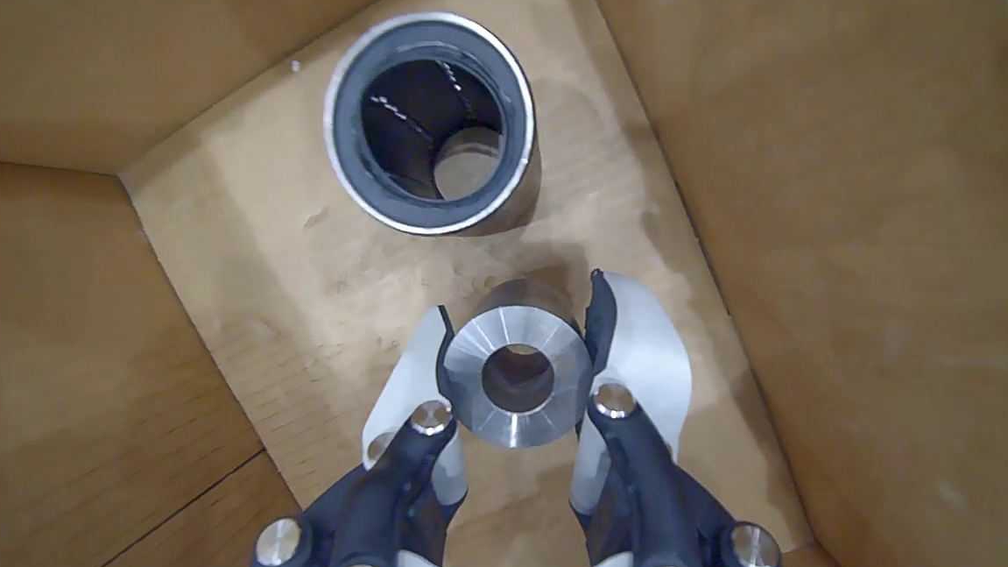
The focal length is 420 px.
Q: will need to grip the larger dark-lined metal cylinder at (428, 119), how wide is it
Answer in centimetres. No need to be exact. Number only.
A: 5
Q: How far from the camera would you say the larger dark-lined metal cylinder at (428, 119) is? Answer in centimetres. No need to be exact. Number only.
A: 13
